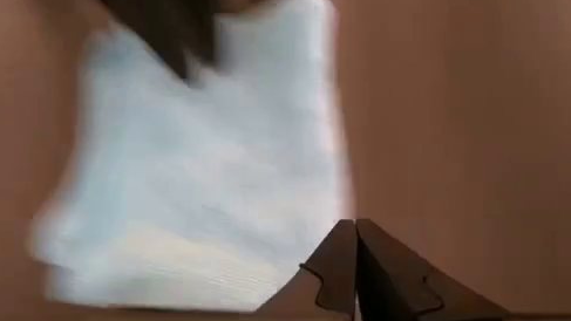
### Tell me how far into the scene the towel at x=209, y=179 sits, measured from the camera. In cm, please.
~23 cm

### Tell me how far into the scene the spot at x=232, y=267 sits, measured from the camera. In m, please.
~0.20 m

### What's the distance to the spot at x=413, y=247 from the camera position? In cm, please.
~20 cm

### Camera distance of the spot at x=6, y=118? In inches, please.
~10 in

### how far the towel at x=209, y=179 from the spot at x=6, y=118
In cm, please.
~14 cm

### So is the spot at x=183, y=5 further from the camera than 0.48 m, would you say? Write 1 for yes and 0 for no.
0

